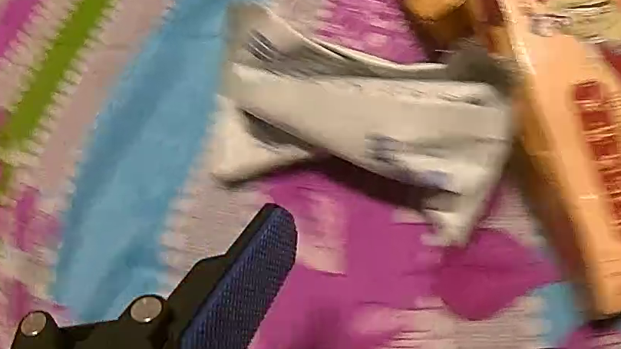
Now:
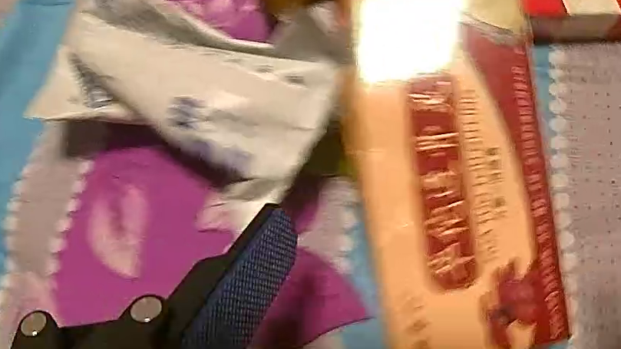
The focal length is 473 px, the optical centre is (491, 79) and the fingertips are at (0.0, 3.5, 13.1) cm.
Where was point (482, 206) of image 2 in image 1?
out of view
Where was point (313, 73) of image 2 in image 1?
[486, 94]
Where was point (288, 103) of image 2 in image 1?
[477, 122]
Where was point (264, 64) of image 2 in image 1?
[442, 90]
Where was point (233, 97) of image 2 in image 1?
[426, 121]
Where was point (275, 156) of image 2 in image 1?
[469, 167]
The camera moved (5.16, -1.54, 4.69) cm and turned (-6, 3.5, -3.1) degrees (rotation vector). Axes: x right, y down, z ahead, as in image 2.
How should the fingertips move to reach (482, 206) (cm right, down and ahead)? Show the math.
Match in image 1: out of view, so can't triangulate
Estimated depth ≈ 12.5 cm
Right of the camera = (x - centre x) × depth / focal length = (482 - 491) × 12.5 / 473 = -0.2 cm
Down from the camera = (y - centre y) × depth / focal length = (206 - 79) × 12.5 / 473 = 3.4 cm
Offset = (right, down, depth) - fingertips = (-0.2, 3.4, 12.5) - (0.0, 3.5, 13.1) = (-0.2, -0.1, -0.6) cm
Is that point where the fingertips would close? yes
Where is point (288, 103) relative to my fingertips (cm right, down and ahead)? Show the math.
Match in image 1: (477, 122)
Lens distortion: too large to triangulate
Estimated depth ≈ 14.3 cm
Right of the camera ≈ -6.6 cm
Down from the camera ≈ 0.8 cm
Offset = (right, down, depth) - fingertips = (-6.6, 0.8, 14.3) - (0.0, 3.5, 13.1) = (-6.6, -2.7, 1.2) cm
Is that point where the fingertips would close? no
